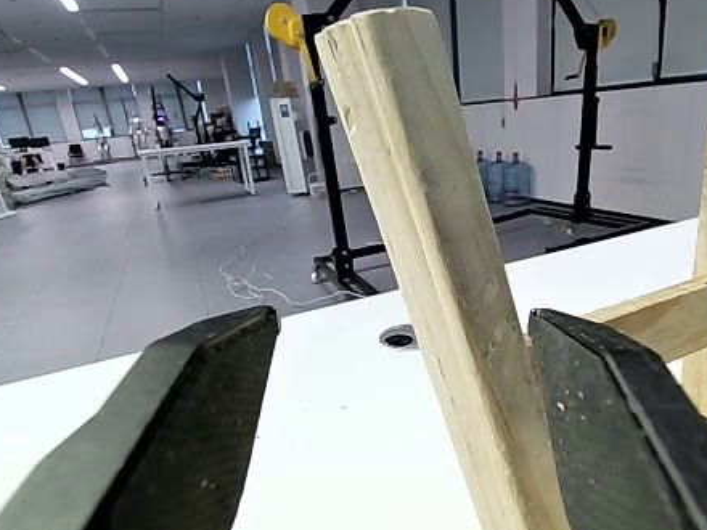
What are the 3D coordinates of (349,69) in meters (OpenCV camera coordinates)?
(-0.001, -0.048, 0.122)

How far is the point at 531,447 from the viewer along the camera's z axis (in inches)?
5.16

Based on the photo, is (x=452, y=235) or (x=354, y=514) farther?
(x=354, y=514)

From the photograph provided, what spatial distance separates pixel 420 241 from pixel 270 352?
0.158 ft

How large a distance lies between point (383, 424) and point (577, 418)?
0.973 ft

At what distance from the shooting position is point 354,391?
0.404m

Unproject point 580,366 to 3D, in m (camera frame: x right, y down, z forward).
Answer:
(0.036, 0.016, 0.074)

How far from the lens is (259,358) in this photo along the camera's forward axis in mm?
91

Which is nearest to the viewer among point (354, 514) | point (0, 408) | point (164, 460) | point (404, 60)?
point (164, 460)

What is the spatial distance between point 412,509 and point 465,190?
0.224 metres

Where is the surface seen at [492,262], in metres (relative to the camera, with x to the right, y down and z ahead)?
(0.036, -0.001, 0.123)

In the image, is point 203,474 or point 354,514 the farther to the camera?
point 354,514

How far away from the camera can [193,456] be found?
0.224ft

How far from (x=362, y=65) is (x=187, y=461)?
90 millimetres

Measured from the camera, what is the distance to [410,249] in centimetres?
13.0

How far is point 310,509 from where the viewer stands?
0.289 metres

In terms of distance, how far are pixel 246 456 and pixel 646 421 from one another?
63 mm

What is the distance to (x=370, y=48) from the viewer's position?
0.364 feet

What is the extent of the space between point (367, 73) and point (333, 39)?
0.017 meters

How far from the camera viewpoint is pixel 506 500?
0.446ft

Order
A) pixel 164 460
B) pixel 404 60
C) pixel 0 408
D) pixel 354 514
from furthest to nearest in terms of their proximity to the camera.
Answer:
pixel 0 408 > pixel 354 514 > pixel 404 60 > pixel 164 460

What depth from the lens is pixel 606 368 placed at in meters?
0.066
